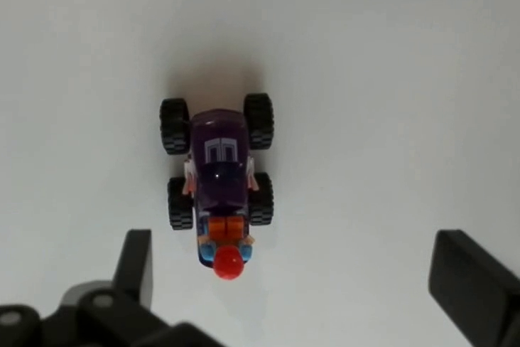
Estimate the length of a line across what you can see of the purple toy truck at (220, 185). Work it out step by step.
Actual span ≈ 7.6 cm
Opposite edges: (216, 109), (226, 279)
Span in pixels = √((226 − 216)² + (279 − 109)²) = 170 px
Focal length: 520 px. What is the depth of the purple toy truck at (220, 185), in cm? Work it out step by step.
Depth = focal length × actual span / span in pixels = 520 × 7.6 / 170 = 23.2 cm
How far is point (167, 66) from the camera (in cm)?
26.1
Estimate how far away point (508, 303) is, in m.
0.123
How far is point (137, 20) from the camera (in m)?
0.253
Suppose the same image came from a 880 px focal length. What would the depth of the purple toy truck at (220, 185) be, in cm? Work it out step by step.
Depth = focal length × actual span / span in pixels = 880 × 7.6 / 170 = 39.3 cm
